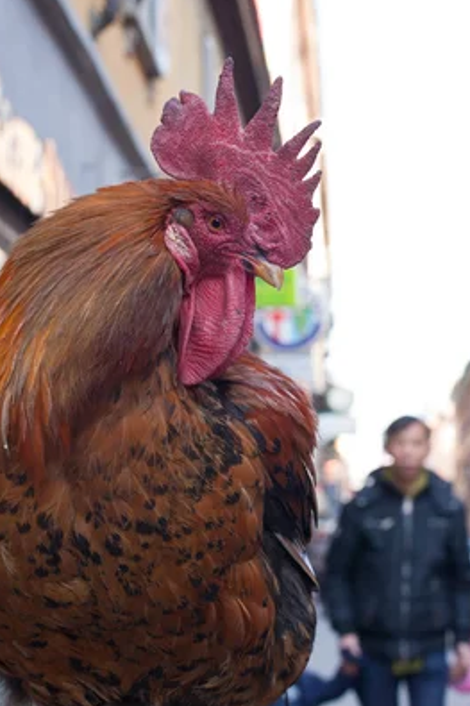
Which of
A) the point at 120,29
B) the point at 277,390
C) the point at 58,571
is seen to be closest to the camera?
the point at 58,571

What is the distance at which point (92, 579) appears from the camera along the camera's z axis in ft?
6.24

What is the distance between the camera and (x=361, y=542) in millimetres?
5633

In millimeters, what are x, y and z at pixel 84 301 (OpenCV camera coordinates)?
(-245, -85, 1987)

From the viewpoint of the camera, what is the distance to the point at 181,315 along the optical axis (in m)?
2.08

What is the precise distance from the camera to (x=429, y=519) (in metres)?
5.53

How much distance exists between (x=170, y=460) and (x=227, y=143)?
2.07 feet

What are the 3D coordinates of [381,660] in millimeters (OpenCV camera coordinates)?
(644, 1352, 5387)

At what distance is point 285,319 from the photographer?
13593 mm

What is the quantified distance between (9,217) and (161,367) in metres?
5.00

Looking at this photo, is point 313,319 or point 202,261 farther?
point 313,319

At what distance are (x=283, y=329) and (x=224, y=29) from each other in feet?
18.3

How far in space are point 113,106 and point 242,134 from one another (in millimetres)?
7384

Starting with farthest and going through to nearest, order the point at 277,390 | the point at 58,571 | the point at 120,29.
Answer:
1. the point at 120,29
2. the point at 277,390
3. the point at 58,571

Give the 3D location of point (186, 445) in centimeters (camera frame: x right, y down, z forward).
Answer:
(-8, 15, 198)

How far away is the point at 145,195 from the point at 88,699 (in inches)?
34.4

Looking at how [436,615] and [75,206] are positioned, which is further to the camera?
[436,615]

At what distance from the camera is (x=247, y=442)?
210cm

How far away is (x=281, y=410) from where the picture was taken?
88.1 inches

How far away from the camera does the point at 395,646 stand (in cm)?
531

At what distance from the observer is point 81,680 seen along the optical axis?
6.72 ft

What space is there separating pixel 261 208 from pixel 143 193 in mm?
226
